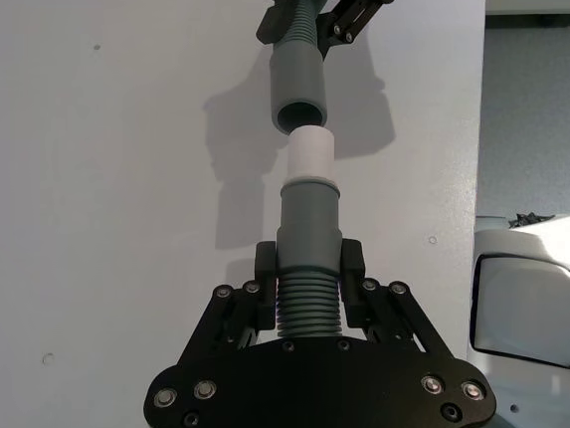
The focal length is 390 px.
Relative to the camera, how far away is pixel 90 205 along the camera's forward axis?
25.2cm

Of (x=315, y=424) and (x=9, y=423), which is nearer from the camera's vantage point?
(x=315, y=424)

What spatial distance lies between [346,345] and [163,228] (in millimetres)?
160

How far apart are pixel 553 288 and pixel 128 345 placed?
23.71 inches

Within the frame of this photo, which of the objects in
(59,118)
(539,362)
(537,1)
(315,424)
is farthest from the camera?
(537,1)

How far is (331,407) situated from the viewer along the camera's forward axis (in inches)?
4.00

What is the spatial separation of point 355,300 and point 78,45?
0.977 ft

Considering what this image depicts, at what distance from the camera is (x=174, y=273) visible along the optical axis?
0.23 meters

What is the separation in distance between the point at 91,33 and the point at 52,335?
0.23 meters

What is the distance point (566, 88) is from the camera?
3.476 ft

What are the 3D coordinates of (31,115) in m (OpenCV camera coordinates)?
(-0.181, -0.070, 0.280)

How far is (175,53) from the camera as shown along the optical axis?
0.31 meters

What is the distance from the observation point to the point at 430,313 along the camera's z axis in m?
0.22

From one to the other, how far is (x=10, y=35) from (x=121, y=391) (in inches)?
11.39

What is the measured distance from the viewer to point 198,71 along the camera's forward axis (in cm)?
30.0

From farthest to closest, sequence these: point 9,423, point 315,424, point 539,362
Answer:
point 539,362 > point 9,423 > point 315,424

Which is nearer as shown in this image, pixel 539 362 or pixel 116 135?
pixel 116 135

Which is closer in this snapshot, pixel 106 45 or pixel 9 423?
pixel 9 423

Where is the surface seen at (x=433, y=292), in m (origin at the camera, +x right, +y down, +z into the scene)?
(0.086, 0.045, 0.224)

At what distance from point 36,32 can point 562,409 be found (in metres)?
0.78

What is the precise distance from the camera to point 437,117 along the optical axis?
0.27 m

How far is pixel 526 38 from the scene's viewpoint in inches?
44.57

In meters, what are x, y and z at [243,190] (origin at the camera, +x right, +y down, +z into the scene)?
(-0.027, -0.015, 0.258)
